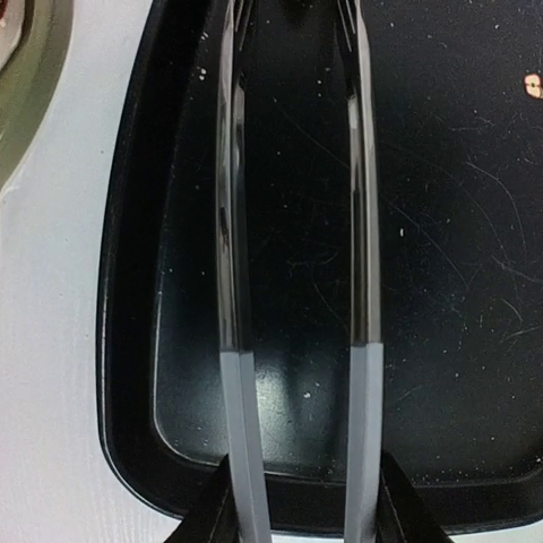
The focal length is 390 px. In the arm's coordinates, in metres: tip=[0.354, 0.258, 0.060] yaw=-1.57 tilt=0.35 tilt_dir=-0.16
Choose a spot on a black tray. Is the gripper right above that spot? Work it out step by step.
Black tray: at (526, 204)
Where the gripper would land: (299, 381)
Error right in the image ~ 0.100 m
Error up in the image ~ 0.074 m
Image right, in the arm's axes = (cos(yaw), sin(yaw)) = (cos(-1.57), sin(-1.57)) = (0.001, -1.000)
Image up, in the arm's axes = (-sin(yaw), cos(yaw)) = (1.000, 0.001)
Move = error right * image right + error up * image up = 0.100 * (0.001, -1.000) + 0.074 * (1.000, 0.001) = (0.074, -0.100) m
Goal = tip + move = (0.354, 0.258) + (0.074, -0.100) = (0.428, 0.158) m
Distance to move = sqrt(0.074**2 + (-0.100)**2) = 0.124 m
Lined up (within 0.02 m)? 0.124 >= 0.02, so no
